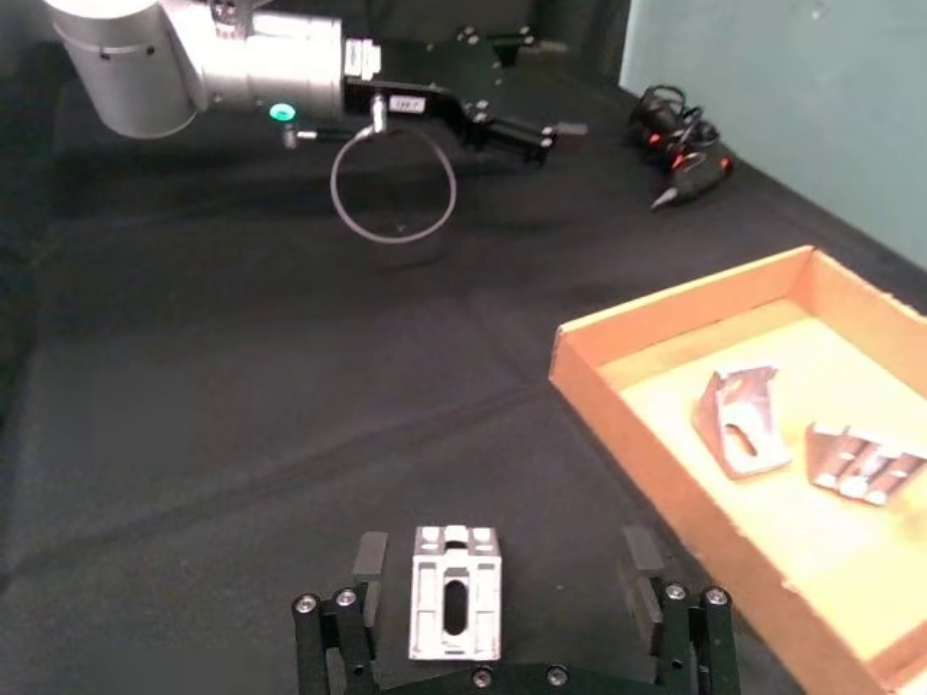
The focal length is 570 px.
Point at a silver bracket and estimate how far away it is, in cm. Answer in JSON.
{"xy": [455, 621], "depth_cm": 22.0}
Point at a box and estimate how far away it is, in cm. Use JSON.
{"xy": [821, 571], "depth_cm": 25.5}
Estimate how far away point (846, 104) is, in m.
0.722
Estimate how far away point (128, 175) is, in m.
0.455
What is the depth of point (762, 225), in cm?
47.2
